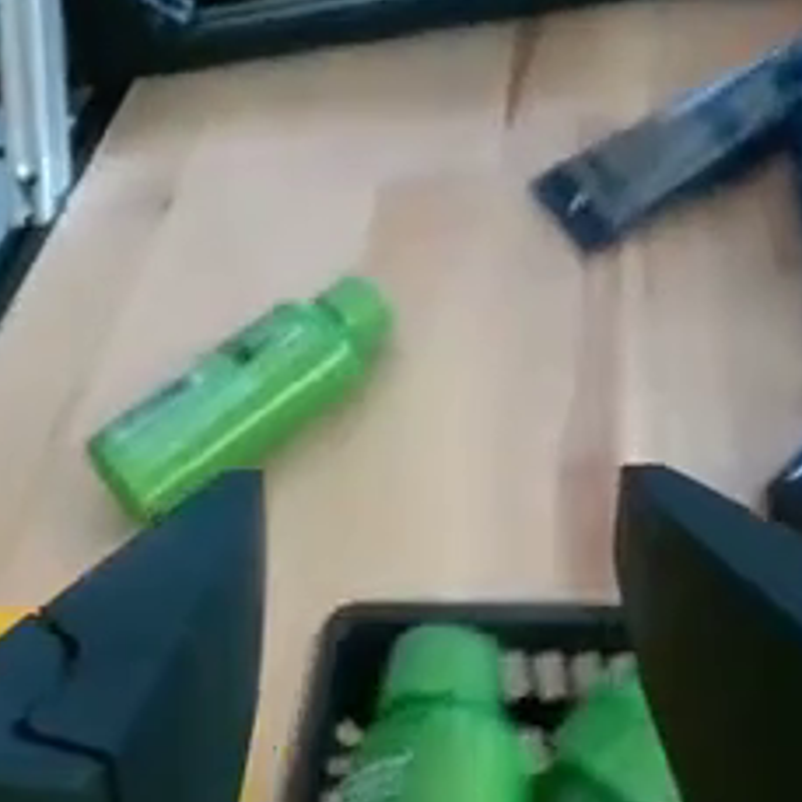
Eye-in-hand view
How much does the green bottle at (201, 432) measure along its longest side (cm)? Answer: Roughly 9.8 cm.
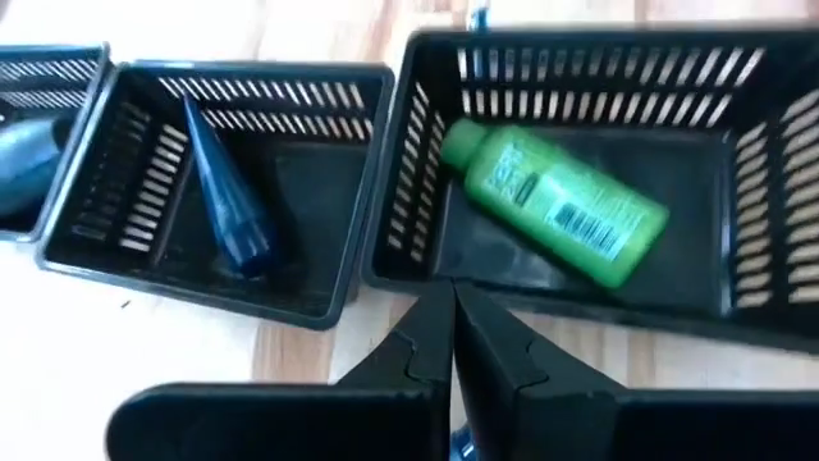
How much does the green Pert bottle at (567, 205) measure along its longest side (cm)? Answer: Roughly 10.0 cm.
